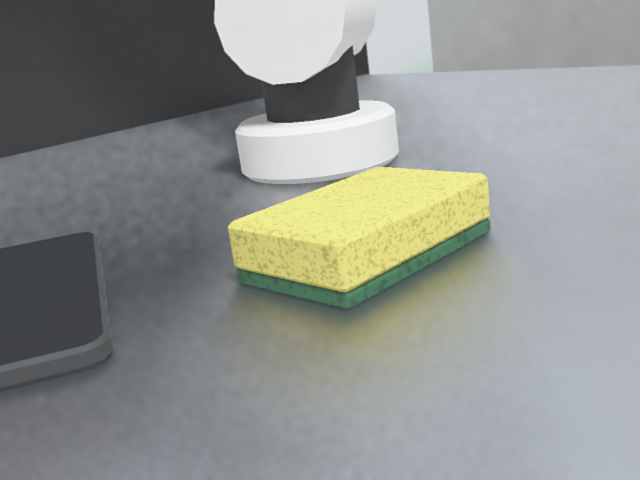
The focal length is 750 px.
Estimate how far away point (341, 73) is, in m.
0.466
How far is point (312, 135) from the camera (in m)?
0.447
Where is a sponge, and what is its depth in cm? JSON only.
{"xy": [359, 233], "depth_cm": 26.3}
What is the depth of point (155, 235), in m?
0.391
